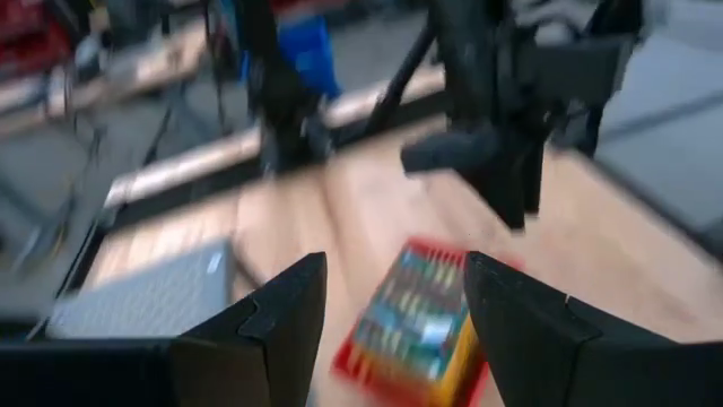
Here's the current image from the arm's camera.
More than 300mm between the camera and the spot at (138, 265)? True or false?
True.
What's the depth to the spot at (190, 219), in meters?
Roughly 0.60m.
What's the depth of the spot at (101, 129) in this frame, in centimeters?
The depth is 308cm.
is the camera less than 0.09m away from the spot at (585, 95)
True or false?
False.
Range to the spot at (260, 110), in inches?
The spot at (260, 110) sits about 21in away.
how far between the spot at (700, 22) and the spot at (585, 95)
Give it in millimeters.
~2803mm
